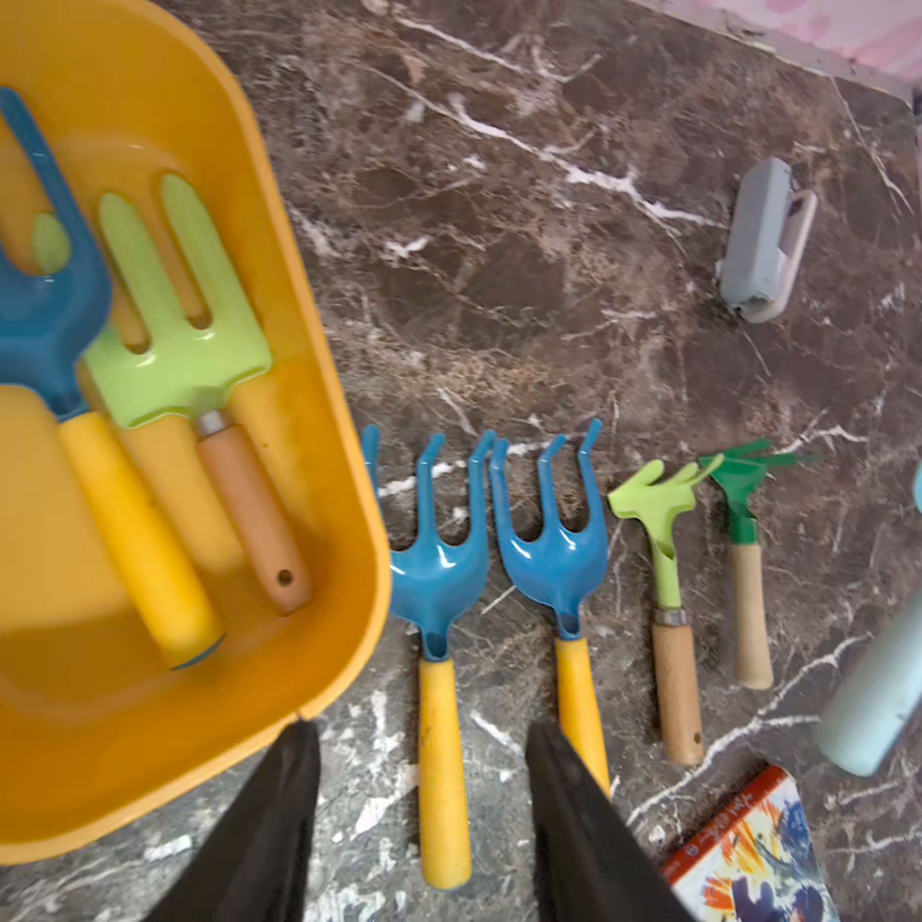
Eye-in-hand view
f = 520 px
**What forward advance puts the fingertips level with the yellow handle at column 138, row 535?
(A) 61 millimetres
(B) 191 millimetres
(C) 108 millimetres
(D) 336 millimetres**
C

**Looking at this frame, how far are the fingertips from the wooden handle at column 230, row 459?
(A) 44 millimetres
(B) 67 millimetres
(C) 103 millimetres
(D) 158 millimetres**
D

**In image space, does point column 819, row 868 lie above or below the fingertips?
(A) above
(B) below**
B

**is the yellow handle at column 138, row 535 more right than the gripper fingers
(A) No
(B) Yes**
A

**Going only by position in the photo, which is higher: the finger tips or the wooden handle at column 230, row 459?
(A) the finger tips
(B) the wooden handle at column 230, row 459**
B

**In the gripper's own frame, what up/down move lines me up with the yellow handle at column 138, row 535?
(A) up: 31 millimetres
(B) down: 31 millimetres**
B

